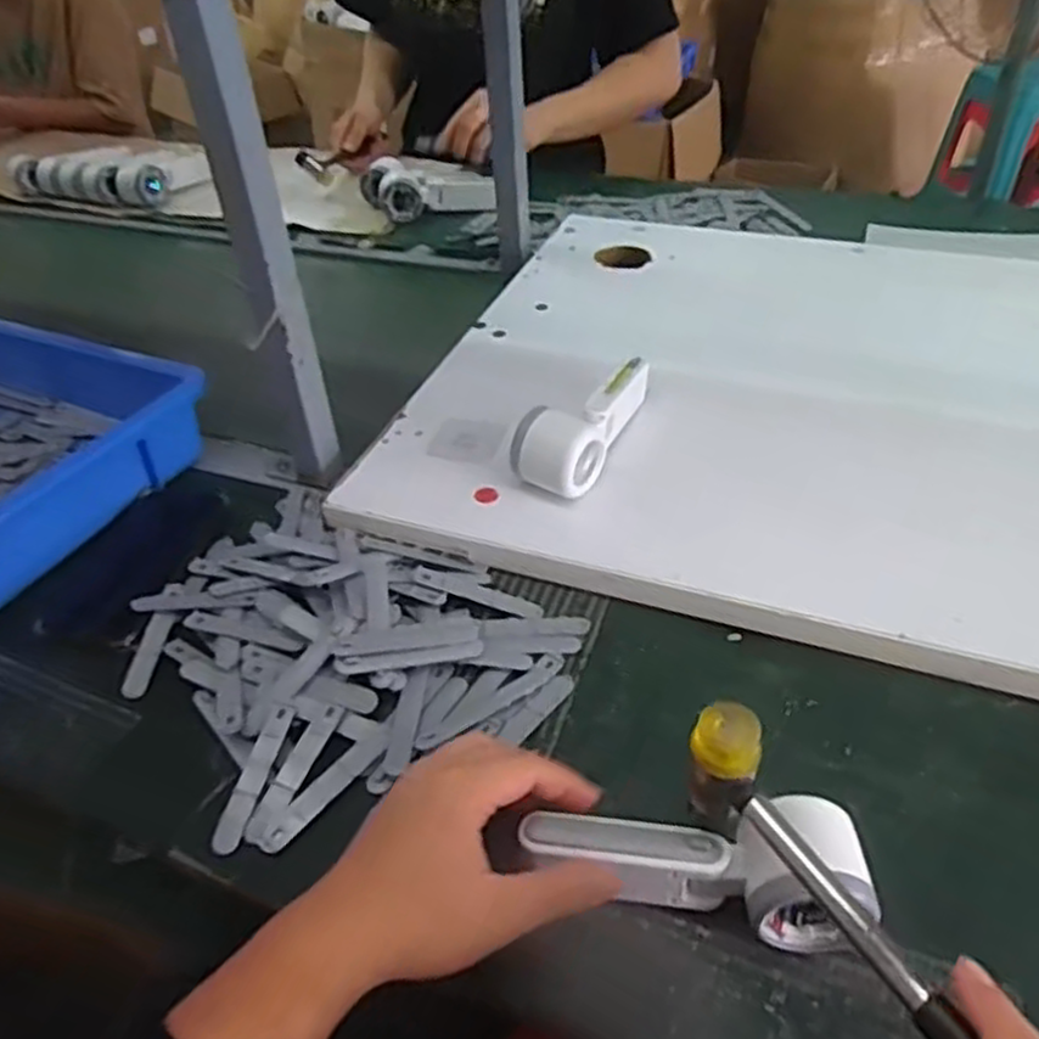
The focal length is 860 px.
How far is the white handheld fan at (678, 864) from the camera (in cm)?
42.9
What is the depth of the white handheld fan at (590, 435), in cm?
69.6
